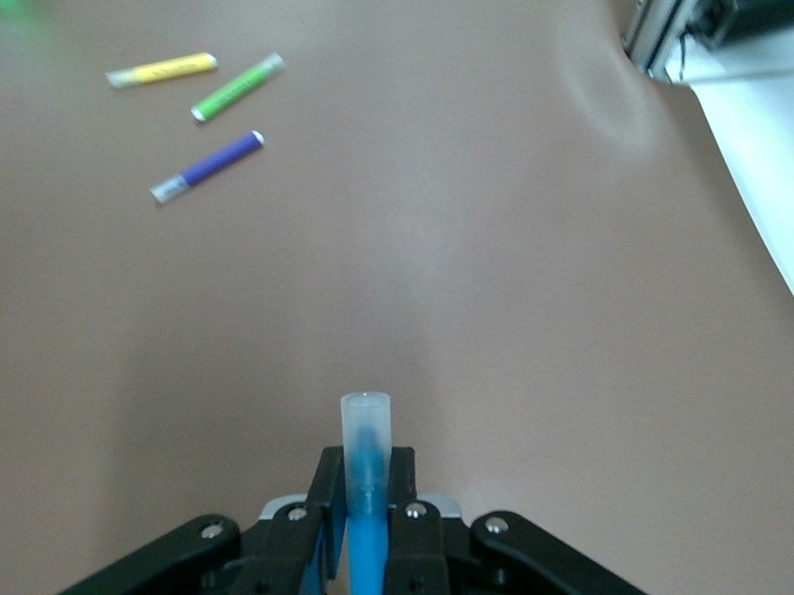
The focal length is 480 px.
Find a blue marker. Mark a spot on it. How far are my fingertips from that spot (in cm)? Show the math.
Where the fingertips would meet: pixel (368, 474), depth: about 16.4 cm
Blue marker: pixel (166, 191), depth: about 51.2 cm
Forward = object depth - fingertip depth = 51.2 - 16.4 = 34.8 cm
Right of the fingertips: about -23.9 cm
Down from the fingertips: about -17.6 cm
Straight-line distance = sqrt(forward^2 + right^2 + down^2) = sqrt(34.8^2 + (-23.9)^2 + (-17.6)^2) = 45.7 cm
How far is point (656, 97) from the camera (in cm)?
54.3
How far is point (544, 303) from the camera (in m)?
0.432
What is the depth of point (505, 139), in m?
0.527
